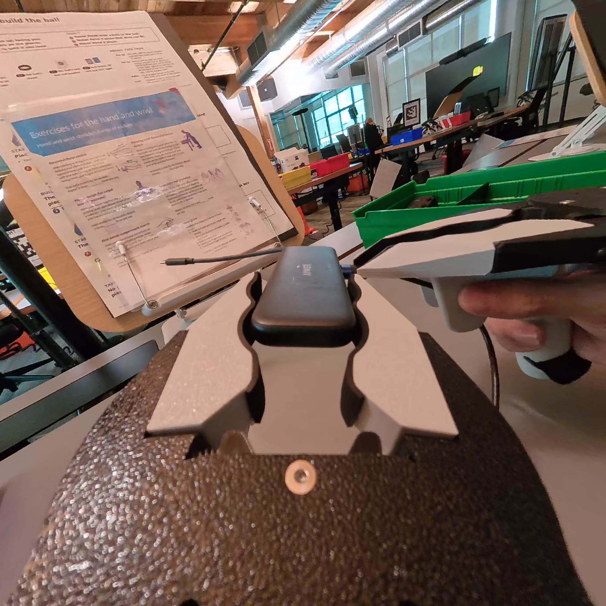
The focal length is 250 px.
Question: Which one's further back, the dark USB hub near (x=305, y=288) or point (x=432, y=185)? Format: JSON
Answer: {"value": "point (x=432, y=185)"}

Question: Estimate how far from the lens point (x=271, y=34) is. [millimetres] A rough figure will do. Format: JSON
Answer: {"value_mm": 4186}

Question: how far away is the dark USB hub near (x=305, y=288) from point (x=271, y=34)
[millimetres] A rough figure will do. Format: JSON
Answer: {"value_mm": 6021}

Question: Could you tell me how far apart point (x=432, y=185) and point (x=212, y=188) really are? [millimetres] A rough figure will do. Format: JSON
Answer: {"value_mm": 437}

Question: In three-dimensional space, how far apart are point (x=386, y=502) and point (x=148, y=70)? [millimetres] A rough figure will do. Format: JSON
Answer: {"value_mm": 579}

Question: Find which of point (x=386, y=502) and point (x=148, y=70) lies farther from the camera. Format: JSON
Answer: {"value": "point (x=148, y=70)"}

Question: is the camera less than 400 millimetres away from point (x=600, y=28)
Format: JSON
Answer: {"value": false}

